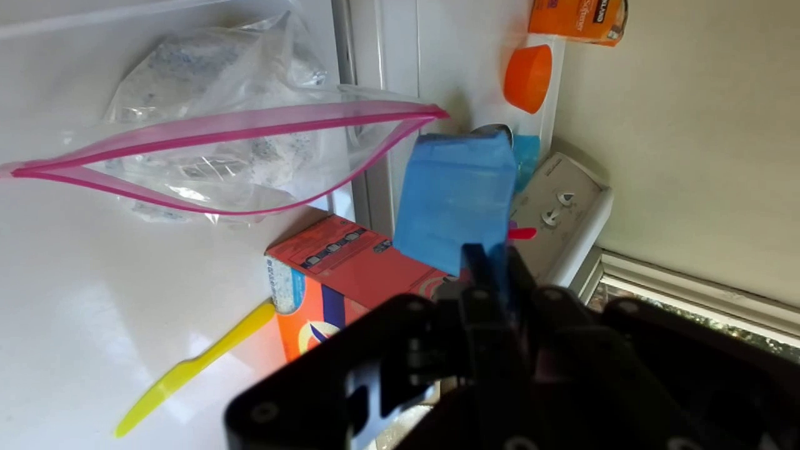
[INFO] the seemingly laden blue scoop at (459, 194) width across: 1.8 inches.
